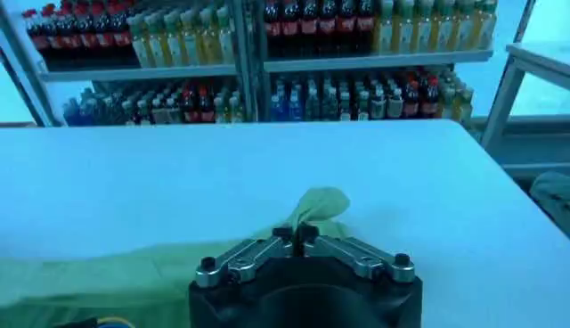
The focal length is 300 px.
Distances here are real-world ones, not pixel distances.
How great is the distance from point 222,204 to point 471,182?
0.34m

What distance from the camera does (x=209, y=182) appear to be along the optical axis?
1.386 feet

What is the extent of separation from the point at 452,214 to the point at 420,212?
0.04 meters

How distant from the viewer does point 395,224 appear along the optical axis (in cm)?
35.1

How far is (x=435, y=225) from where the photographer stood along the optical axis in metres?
0.35

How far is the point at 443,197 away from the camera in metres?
0.38

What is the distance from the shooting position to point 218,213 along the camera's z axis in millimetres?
371

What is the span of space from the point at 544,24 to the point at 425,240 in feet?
7.22

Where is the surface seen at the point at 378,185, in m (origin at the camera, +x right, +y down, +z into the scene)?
(0.123, 0.022, 0.406)

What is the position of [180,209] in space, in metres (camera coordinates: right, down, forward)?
(-0.139, 0.051, 0.377)

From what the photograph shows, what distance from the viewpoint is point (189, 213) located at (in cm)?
37.2

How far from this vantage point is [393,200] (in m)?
0.38

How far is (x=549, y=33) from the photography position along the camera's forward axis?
5.864ft

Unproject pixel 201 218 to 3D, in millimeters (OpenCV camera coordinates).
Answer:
(-107, 60, 363)

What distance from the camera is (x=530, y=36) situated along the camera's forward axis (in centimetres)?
177.4
